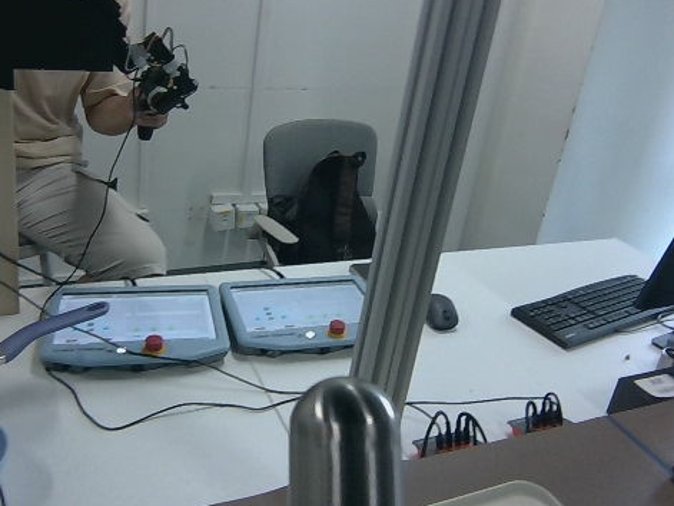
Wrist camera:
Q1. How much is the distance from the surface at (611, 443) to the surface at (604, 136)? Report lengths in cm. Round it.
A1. around 189 centimeters

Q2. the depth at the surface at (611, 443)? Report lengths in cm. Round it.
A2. around 90 centimeters

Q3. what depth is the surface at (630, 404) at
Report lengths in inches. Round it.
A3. around 43 inches

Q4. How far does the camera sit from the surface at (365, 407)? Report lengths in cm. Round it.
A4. around 14 centimeters

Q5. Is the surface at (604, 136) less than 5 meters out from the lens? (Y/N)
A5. Y

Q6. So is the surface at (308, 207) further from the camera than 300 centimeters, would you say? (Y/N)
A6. N

